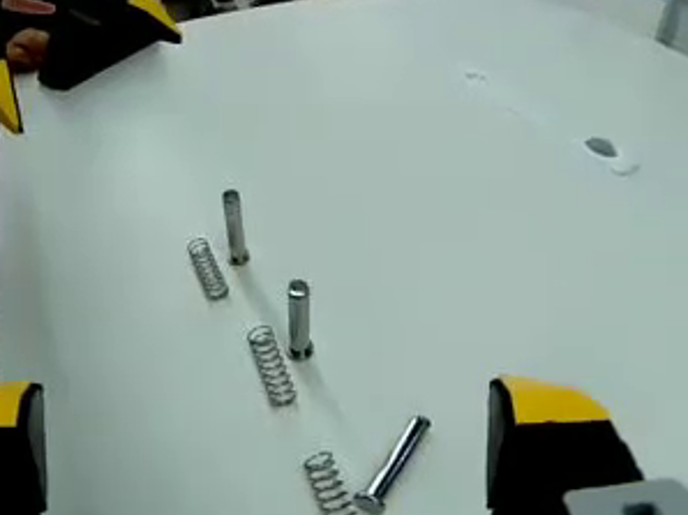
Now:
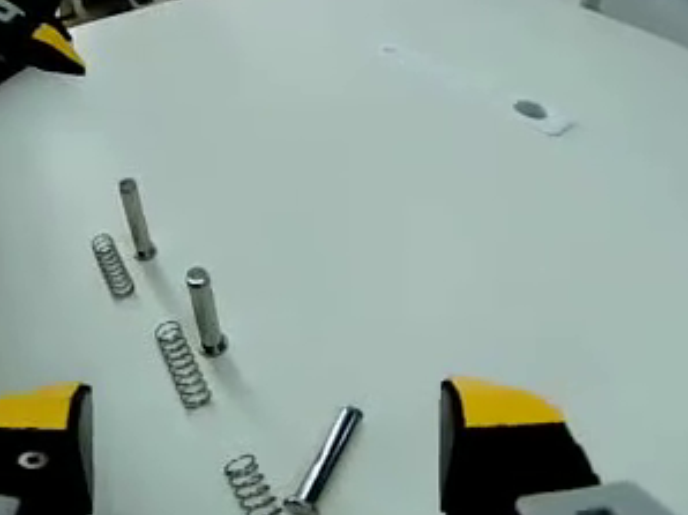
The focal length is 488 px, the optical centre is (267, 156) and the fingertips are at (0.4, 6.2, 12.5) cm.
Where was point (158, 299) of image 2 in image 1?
[250, 303]
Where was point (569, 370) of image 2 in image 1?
[618, 389]
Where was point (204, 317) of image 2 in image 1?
[297, 324]
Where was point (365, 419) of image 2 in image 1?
[431, 429]
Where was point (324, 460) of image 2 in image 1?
[393, 462]
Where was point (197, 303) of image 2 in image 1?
[293, 312]
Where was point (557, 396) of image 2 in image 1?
[603, 397]
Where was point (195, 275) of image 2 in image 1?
[296, 288]
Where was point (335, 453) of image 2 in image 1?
[404, 457]
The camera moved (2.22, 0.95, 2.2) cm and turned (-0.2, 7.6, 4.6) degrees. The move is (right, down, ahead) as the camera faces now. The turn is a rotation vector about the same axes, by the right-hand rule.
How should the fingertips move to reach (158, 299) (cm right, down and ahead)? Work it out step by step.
Match in image 1: (250, 303)
Lens distortion: too large to triangulate
Depth ≈ 28.7 cm
Right of the camera ≈ -6.8 cm
Down from the camera ≈ 8.8 cm
Offset = (right, down, depth) - fingertips = (-6.8, 8.8, 28.7) - (0.4, 6.2, 12.5) = (-7.2, 2.6, 16.2) cm
Would the fingertips close on that exact spot? no
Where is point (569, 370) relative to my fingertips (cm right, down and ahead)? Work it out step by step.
Match in image 1: (618, 389)
Lens distortion: too large to triangulate
Depth ≈ 21.4 cm
Right of the camera ≈ 16.7 cm
Down from the camera ≈ 11.9 cm
Offset = (right, down, depth) - fingertips = (16.7, 11.9, 21.4) - (0.4, 6.2, 12.5) = (16.3, 5.7, 8.9) cm
Would the fingertips close on that exact spot? no
